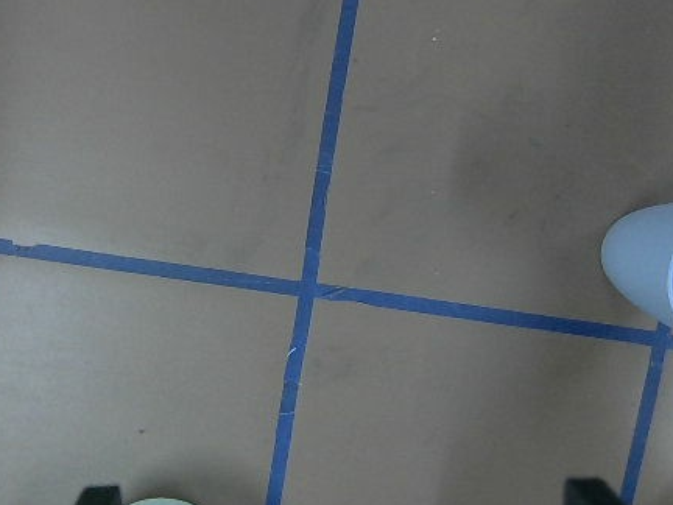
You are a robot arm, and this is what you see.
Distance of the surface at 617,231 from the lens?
The surface at 617,231 sits about 47.0 centimeters away.

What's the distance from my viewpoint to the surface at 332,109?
It's 45.7 centimeters away.

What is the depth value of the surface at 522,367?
The surface at 522,367 sits about 49.3 centimeters away.

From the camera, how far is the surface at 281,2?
The surface at 281,2 sits about 44.4 centimeters away.

